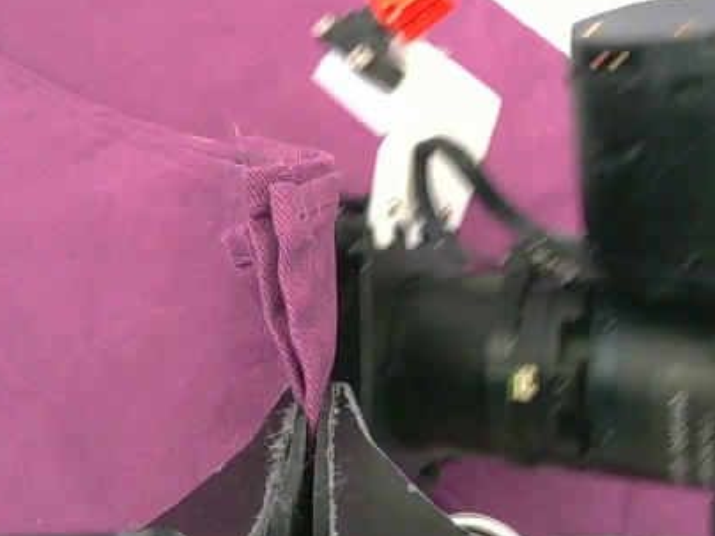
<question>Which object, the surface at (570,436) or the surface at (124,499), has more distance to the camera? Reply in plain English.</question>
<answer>the surface at (124,499)</answer>
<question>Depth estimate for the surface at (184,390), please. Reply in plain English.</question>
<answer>Approximately 279 millimeters.</answer>
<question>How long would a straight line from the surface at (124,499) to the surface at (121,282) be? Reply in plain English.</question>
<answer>Looks like 90 millimeters.</answer>
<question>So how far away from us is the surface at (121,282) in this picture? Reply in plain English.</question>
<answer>That's 296 millimeters.</answer>
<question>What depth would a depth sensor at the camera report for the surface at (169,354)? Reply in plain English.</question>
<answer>Depth: 285 millimeters.</answer>
